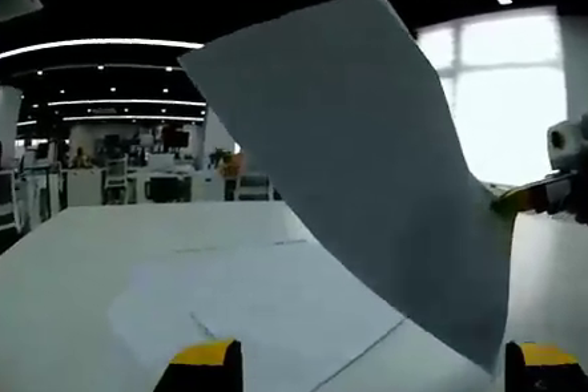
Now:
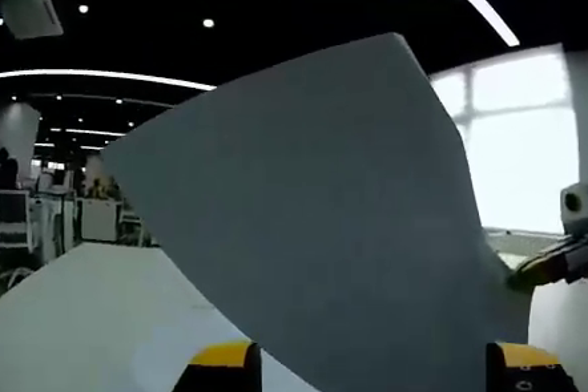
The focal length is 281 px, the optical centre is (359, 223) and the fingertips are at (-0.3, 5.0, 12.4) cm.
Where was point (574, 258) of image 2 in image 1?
[554, 190]
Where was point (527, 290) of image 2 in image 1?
[508, 217]
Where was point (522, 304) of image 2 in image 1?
[504, 232]
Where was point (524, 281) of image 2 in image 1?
[506, 206]
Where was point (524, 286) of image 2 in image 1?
[506, 212]
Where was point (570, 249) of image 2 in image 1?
[551, 181]
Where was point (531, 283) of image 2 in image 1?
[512, 210]
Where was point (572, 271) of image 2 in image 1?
[553, 203]
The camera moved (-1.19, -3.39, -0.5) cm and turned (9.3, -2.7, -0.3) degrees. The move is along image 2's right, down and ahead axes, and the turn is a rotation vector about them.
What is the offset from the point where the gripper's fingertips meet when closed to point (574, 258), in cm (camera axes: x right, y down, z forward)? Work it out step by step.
Same point in image 1: (554, 190)
Lens distortion: too large to triangulate
Estimated depth ~ 23.8 cm
Right of the camera ~ 23.4 cm
Down from the camera ~ 3.8 cm
Offset = (right, down, depth) - fingertips = (23.4, 3.8, 23.8) - (-0.3, 5.0, 12.4) = (23.7, -1.2, 11.4) cm
Would the fingertips close on that exact spot? no
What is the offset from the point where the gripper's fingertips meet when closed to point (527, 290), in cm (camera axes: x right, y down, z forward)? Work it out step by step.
Same point in image 1: (508, 217)
Lens distortion: too large to triangulate
Estimated depth ~ 26.1 cm
Right of the camera ~ 18.4 cm
Down from the camera ~ 7.3 cm
Offset = (right, down, depth) - fingertips = (18.4, 7.3, 26.1) - (-0.3, 5.0, 12.4) = (18.7, 2.3, 13.7) cm
Would the fingertips close on that exact spot? no
